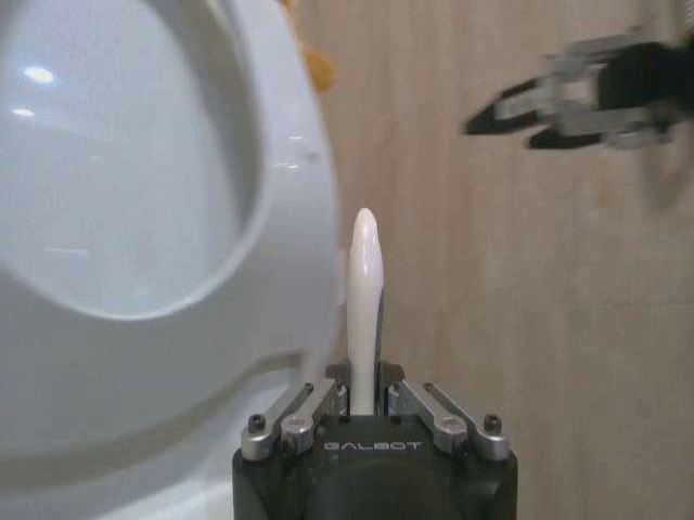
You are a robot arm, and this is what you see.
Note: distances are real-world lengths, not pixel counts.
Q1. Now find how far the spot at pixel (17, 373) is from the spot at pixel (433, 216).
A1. 57.7 cm

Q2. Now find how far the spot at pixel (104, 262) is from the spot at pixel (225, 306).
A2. 10.0 cm

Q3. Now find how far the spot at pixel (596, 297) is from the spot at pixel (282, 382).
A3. 42.9 cm

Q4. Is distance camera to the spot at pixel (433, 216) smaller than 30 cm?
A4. No

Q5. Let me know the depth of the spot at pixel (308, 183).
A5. 32.9 cm

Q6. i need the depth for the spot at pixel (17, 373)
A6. 18.8 cm

